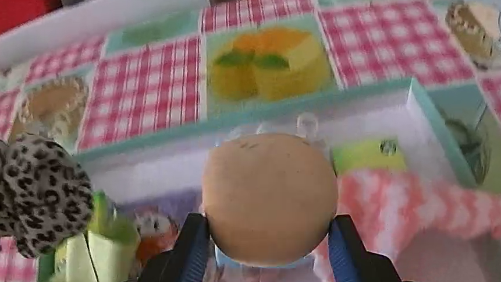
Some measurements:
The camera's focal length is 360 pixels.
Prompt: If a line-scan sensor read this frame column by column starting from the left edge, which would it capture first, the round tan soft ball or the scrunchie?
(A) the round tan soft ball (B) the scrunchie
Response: B

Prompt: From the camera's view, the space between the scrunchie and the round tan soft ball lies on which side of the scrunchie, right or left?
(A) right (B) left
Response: A

